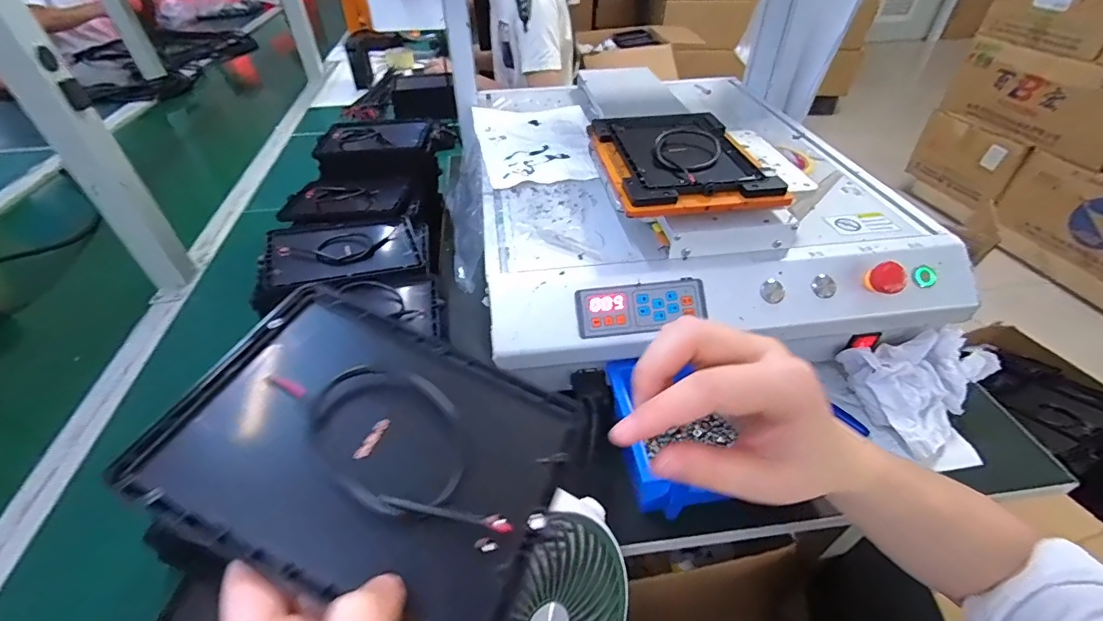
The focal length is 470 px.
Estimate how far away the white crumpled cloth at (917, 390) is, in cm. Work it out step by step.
Edges: (835, 360), (999, 360)
Actual size ~ 15.9 cm
Size in the image = 999 - 835 = 164 px
Distance from the camera = focal length * actual size / size in the image = 470 * 15.9 / 164 = 45.6 cm
